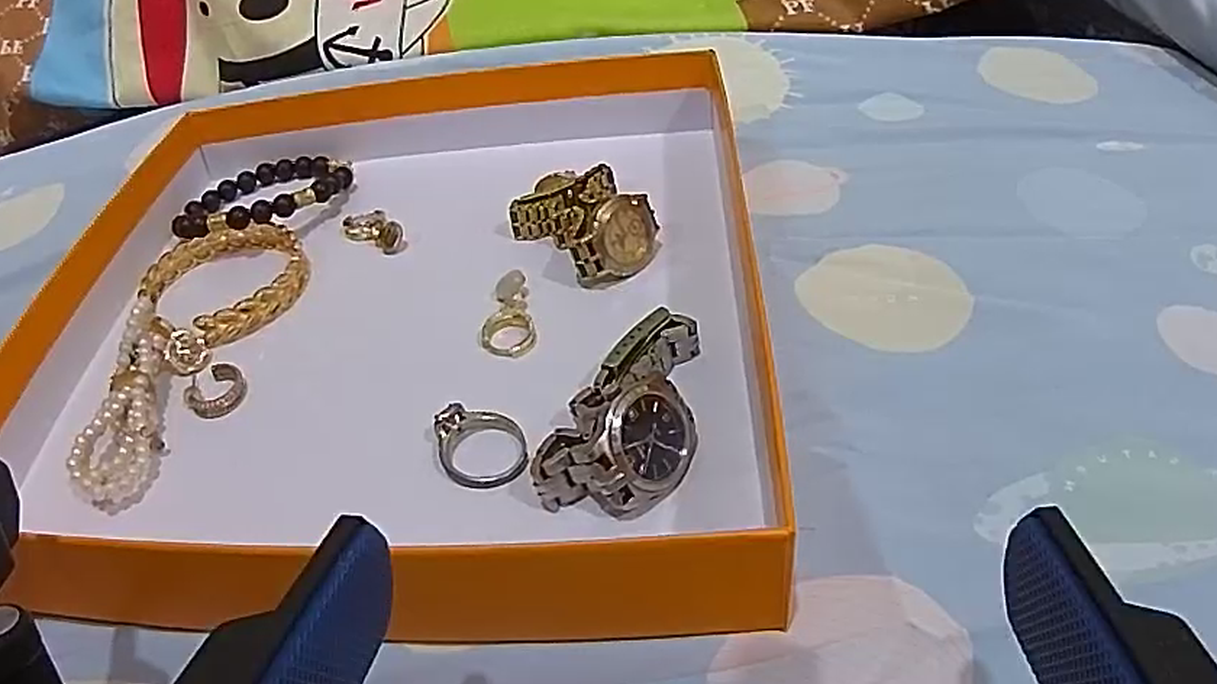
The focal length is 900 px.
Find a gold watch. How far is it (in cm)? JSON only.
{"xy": [607, 231], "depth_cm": 24.6}
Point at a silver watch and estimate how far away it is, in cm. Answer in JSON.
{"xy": [632, 441], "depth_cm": 18.6}
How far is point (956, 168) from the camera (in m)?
0.29
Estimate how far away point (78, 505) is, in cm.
18.9
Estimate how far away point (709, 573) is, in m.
0.15
